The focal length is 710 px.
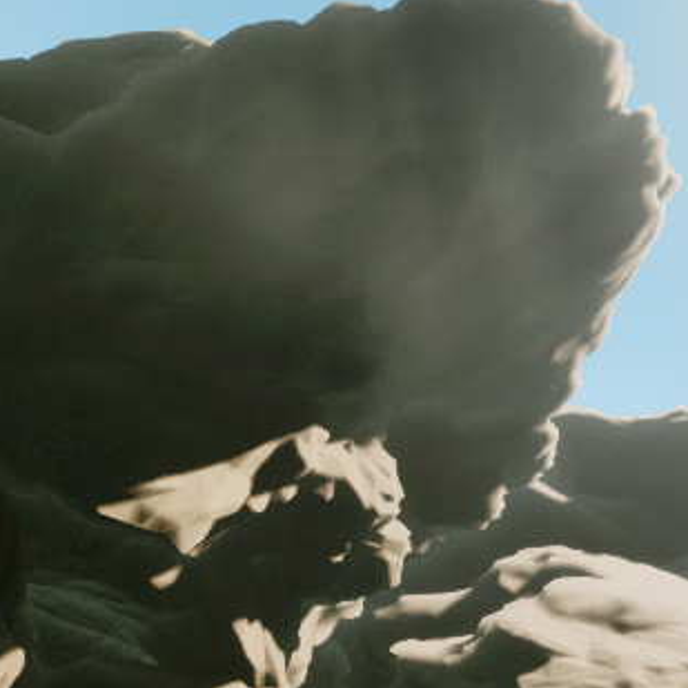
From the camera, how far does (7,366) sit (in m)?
14.9

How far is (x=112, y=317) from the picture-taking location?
17660 millimetres

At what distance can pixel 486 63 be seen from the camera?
22.7m

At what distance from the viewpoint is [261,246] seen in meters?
20.7

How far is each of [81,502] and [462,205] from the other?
581 inches

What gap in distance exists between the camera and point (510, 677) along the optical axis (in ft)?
60.1

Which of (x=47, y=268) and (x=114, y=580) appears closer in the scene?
(x=114, y=580)

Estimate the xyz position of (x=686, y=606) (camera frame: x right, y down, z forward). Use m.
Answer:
(10.83, 8.28, 22.20)

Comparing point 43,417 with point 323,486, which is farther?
point 323,486

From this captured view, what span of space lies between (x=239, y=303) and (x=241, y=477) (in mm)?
4740

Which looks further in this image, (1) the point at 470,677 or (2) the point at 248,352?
(1) the point at 470,677

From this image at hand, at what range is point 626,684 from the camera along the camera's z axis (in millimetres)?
17413

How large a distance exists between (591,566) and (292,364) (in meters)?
17.5

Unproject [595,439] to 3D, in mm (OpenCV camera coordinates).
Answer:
(19009, 7210, 53297)

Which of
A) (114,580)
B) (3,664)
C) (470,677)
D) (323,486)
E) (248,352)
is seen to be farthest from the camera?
(470,677)

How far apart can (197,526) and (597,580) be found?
57.2ft

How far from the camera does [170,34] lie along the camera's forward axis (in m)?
43.2

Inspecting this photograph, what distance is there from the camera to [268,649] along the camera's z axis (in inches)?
648

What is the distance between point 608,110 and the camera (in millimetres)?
28664

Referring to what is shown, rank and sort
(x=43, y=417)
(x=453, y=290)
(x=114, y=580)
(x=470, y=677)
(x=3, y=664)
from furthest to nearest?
(x=453, y=290)
(x=470, y=677)
(x=114, y=580)
(x=43, y=417)
(x=3, y=664)

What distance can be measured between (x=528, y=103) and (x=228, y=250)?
12.1 metres

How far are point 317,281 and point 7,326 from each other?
809 centimetres

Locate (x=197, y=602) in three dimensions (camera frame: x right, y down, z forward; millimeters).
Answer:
(-3257, 5758, 15872)
